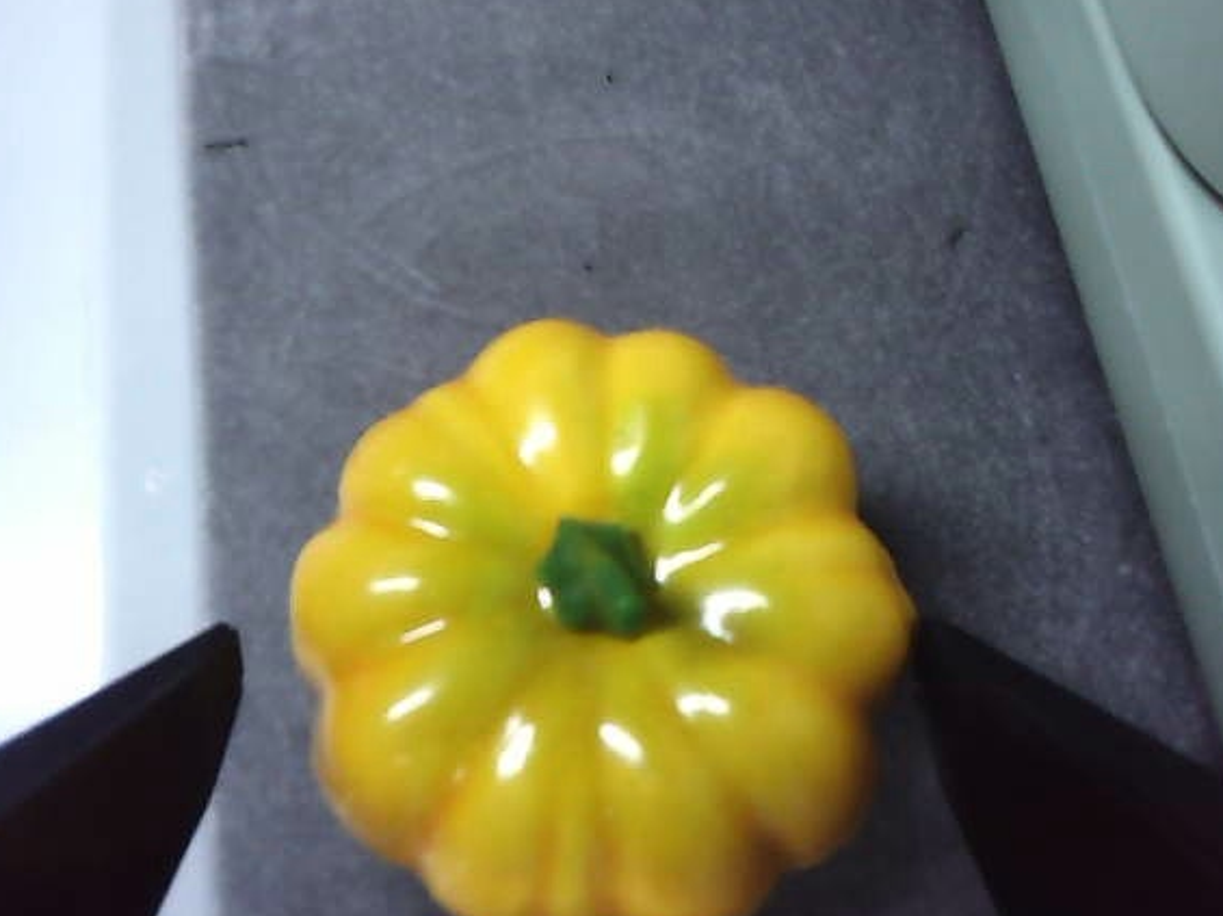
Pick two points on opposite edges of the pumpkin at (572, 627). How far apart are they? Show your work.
Actual size ≈ 7.4 cm
Edge pixels: (294, 620), (908, 637)
Size in the image = √((908 - 294)² + (637 - 620)²) = 614 px
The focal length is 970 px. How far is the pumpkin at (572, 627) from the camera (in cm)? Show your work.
Distance = focal length · actual size / size in the image = 970 · 7.4 / 614 = 11.7 cm
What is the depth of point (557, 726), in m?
0.108
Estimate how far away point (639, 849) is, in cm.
10.6
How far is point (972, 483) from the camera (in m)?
0.169
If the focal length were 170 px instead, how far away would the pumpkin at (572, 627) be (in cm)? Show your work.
Distance = focal length · actual size / size in the image = 170 · 7.4 / 614 = 2.0 cm
